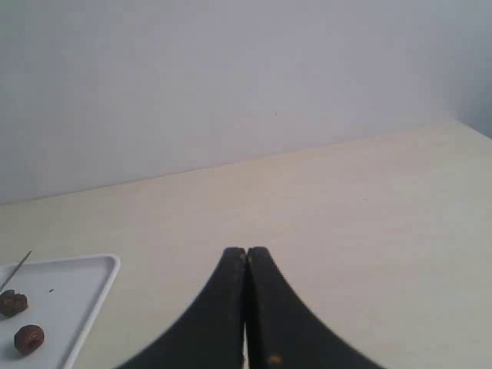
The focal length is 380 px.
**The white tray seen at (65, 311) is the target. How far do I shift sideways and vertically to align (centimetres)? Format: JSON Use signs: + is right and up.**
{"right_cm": -19.9, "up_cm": -22.9}

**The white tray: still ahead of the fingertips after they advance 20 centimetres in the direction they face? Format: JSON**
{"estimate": true}

